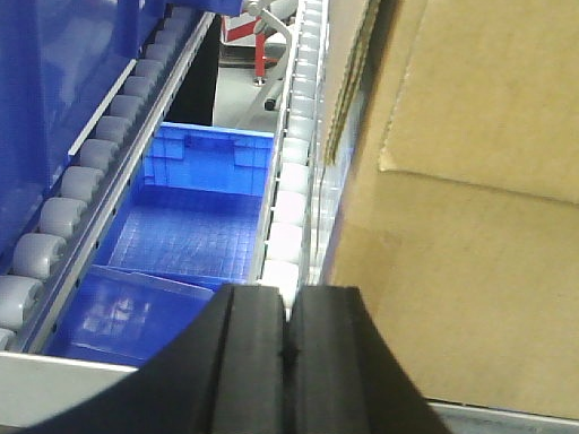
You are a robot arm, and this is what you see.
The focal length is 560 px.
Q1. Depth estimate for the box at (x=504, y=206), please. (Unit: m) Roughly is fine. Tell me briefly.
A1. 0.18 metres.

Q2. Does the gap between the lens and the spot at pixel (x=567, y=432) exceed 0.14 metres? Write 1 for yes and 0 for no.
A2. 1

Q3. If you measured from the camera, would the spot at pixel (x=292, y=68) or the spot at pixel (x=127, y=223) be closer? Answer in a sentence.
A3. Pretty sure it's the spot at pixel (x=292, y=68).

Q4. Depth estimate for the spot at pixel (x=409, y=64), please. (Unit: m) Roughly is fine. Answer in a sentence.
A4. It's about 0.15 metres away.

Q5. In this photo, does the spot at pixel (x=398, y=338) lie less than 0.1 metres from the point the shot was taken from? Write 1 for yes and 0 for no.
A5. 0

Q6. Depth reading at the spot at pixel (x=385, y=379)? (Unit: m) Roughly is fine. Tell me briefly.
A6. 0.08 metres.

